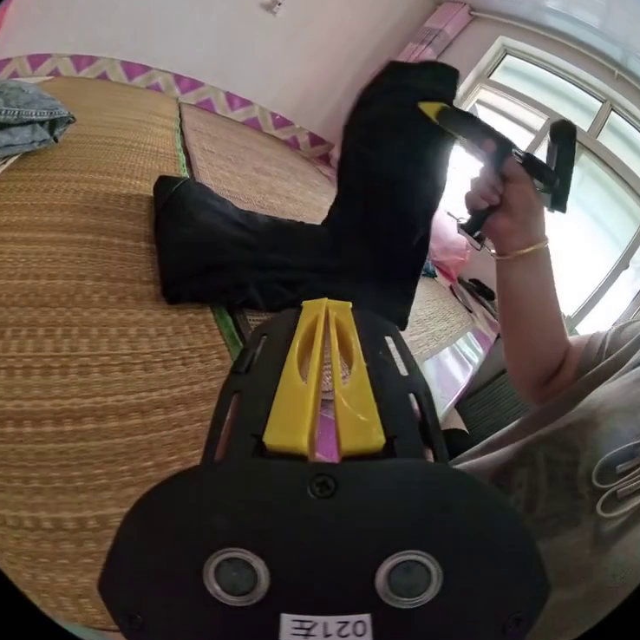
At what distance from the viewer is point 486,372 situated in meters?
1.738

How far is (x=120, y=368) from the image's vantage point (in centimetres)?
21.0

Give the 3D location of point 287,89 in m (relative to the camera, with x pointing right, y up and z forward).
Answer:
(-0.391, 2.455, 1.892)

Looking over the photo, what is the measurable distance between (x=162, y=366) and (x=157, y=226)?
0.257m

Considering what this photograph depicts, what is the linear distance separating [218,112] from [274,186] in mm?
1924

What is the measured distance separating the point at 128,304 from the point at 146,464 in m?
0.192

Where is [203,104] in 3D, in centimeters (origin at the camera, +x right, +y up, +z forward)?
(-117.5, 204.0, 162.9)

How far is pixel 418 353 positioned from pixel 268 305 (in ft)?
1.416

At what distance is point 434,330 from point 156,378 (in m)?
0.809

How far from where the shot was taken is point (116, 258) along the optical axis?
281 mm

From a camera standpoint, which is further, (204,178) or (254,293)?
(204,178)

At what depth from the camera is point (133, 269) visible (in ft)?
0.959

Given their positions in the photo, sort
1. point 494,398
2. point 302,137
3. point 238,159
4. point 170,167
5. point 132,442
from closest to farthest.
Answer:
1. point 132,442
2. point 170,167
3. point 238,159
4. point 494,398
5. point 302,137

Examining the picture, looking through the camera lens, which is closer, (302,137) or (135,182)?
(135,182)

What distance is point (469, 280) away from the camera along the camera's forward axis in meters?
1.880

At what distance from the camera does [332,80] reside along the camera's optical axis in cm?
195.3

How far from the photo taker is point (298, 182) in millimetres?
1195

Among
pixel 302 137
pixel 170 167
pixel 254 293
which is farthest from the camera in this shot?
pixel 302 137

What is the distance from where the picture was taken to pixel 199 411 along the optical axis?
23.6 cm

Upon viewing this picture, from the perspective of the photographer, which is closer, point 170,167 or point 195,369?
point 195,369

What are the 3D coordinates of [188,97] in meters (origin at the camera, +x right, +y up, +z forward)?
(-1.287, 2.042, 1.498)

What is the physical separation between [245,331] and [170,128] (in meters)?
1.119

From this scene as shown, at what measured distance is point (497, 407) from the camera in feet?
5.504
